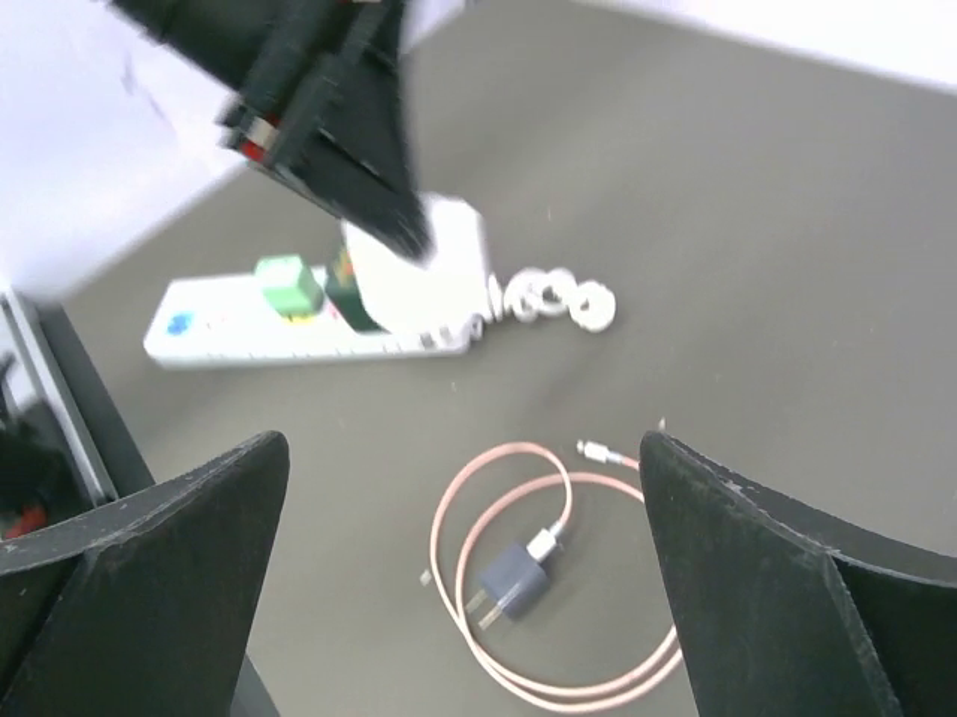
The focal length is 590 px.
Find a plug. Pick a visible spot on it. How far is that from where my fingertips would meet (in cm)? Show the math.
Where the fingertips would meet: at (463, 443), depth ≈ 14.9 cm
Plug: at (516, 581), depth ≈ 33.5 cm
Ahead = object depth - fingertip depth = 33.5 - 14.9 = 18.6 cm
Right of the fingertips ≈ 2.6 cm
Down from the fingertips ≈ 10.5 cm
Total distance = sqrt(ahead^2 + right^2 + down^2) = sqrt(18.6^2 + 2.6^2 + 10.5^2) = 21.5 cm
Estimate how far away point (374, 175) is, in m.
0.257
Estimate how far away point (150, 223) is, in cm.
74.4
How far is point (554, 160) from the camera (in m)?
0.570
